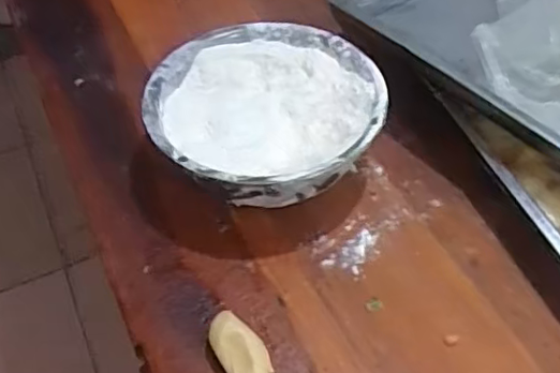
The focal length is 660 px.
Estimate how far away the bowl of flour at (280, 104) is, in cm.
66.0
